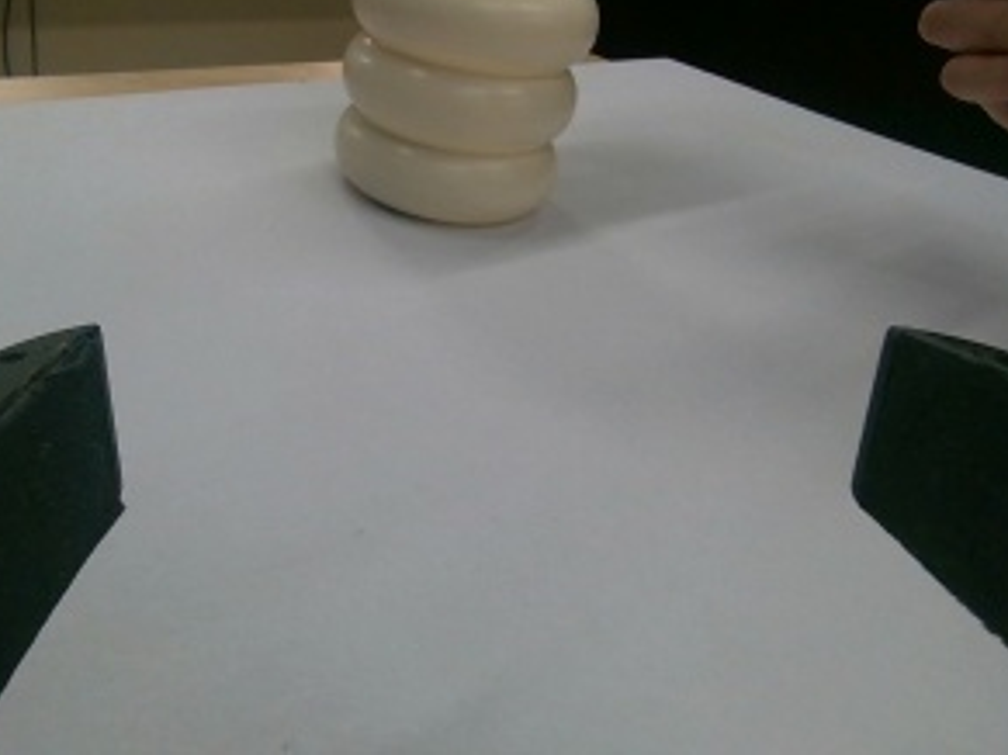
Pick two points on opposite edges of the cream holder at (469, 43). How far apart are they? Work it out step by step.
True size ≈ 9.9 cm
Opposite edges: (343, 55), (570, 120)
Apparent size = √((570 − 343)² + (120 − 55)²) = 236 px
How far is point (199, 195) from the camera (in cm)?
31.6
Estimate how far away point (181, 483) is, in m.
0.184
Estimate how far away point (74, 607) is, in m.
0.152
